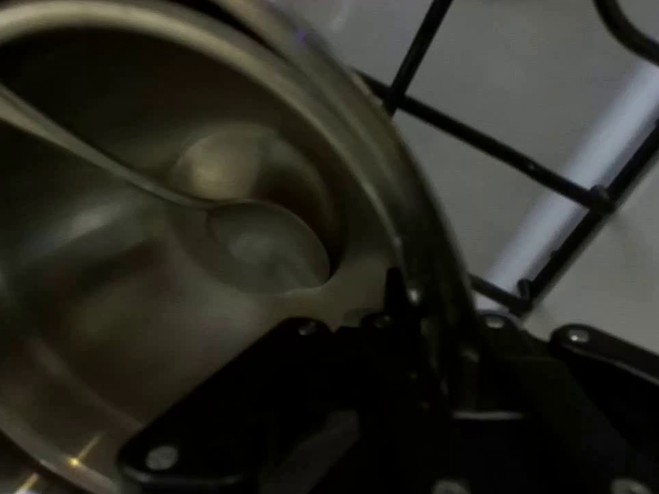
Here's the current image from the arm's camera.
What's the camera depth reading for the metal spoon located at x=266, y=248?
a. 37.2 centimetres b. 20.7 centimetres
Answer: b.
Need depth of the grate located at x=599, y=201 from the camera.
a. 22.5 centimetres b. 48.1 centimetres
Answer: a.
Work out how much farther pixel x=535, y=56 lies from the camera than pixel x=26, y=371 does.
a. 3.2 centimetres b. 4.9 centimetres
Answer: a.
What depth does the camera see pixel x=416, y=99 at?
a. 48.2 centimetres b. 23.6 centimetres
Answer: b.
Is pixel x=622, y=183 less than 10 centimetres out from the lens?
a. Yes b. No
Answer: b.
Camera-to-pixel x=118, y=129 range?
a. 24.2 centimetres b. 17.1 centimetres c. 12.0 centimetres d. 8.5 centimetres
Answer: b.
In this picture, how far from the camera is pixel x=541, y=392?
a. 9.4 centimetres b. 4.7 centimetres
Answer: a.
